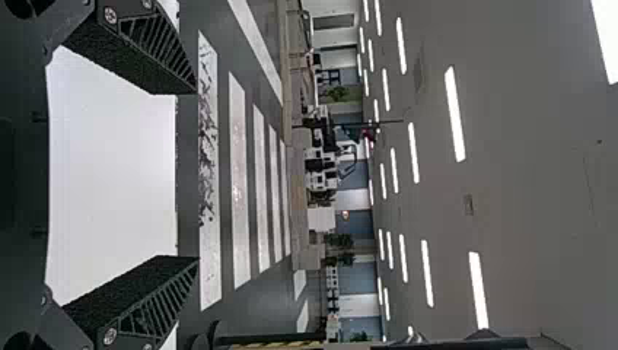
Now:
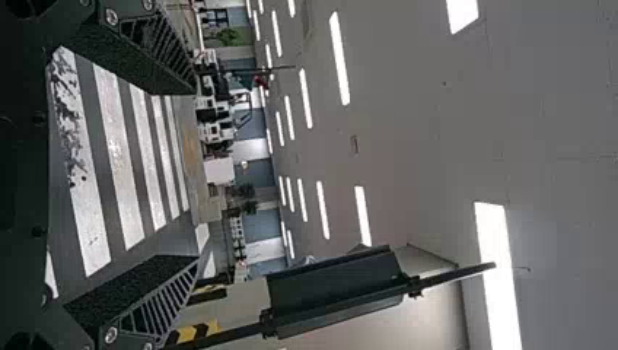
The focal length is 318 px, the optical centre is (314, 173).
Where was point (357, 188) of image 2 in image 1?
[472, 255]
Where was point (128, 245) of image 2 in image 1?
[237, 285]
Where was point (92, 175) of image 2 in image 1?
[217, 217]
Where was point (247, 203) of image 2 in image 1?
[344, 253]
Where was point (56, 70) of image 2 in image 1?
[203, 127]
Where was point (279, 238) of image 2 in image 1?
[374, 295]
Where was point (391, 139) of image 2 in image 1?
[518, 202]
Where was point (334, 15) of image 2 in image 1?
[450, 70]
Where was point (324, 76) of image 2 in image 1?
[435, 131]
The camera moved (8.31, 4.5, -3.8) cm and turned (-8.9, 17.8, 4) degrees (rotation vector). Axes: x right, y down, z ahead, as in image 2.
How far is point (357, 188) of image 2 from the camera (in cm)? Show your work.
Same point in image 1: (472, 255)
Lens distortion: small
With the camera's turn undone = (472, 255) rotated by (8.9, -17.8, -4) degrees = (363, 192)
Disparity in x = 363 - 357 = 6 px, too small to triangulate
Estimated depth ≈ 453.8 cm
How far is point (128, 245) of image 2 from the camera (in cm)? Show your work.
Same point in image 1: (237, 285)
Lens distortion: small
With the camera's turn undone = (237, 285) rotated by (8.9, -17.8, -4) degrees = (134, 251)
Disparity in x = 134 - 128 = 6 px, too small to triangulate
Estimated depth ≈ 292.8 cm
